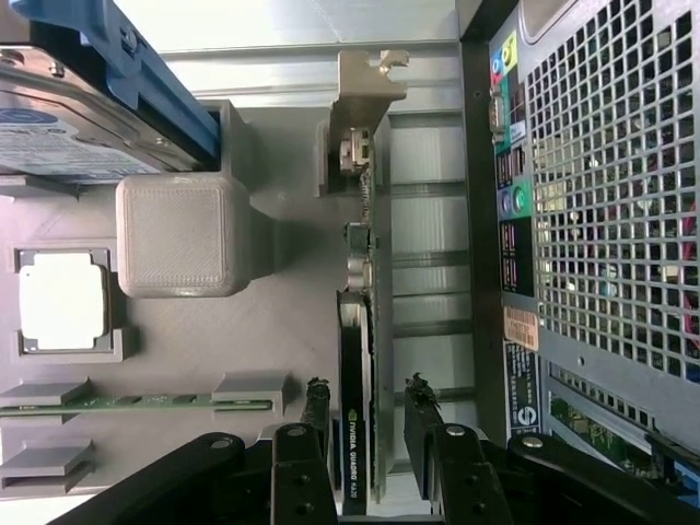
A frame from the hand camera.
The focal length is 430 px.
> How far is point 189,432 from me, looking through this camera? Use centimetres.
Approx. 23.8 cm
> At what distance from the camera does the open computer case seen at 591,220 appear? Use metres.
Approx. 0.150 m
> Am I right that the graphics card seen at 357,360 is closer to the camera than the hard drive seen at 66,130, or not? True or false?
False
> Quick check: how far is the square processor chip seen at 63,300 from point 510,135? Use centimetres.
Approx. 23.8 cm
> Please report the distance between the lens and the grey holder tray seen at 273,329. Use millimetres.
Approx. 240 mm
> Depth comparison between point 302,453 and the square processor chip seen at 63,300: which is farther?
The square processor chip seen at 63,300
